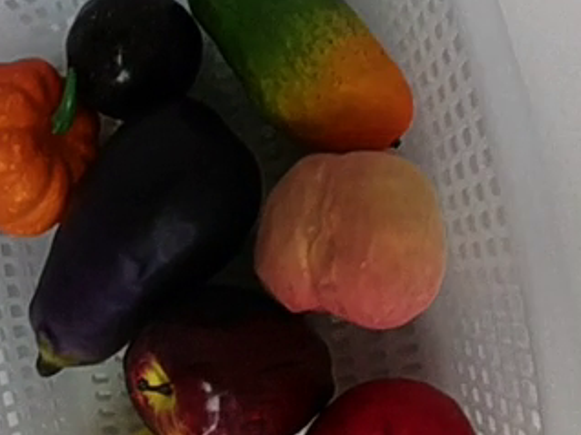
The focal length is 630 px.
Prompt: I want to know how far point [125, 328] is from the camera. Measure in centimetres. Number only.
Response: 25.8

Prompt: Range to the dark red apple at [225, 381]? Measure in centimetres. Number only.
Response: 22.8

Prompt: Say the depth of the green-orange mango at [304, 48]. Measure in centimetres. Number only.
Response: 25.2

Prompt: depth of the peach at [348, 238]
Measure in centimetres. Number only.
Response: 22.3

Prompt: What's the distance from my viewpoint to the purple eggplant at [147, 225]? Measure in centimetres. Number only.
Response: 24.5

Prompt: Find the distance between the orange pumpkin at [17, 147] and the camera. Measure in centimetres. Number only.
Response: 25.1

Prompt: Could you work out the distance between the dark red apple at [225, 381] and point [181, 355]? Measure in centimetres. Number only.
Response: 1.9

Prompt: How far back from the lens is point [170, 187]? Measure in centimetres. Number only.
Response: 24.5

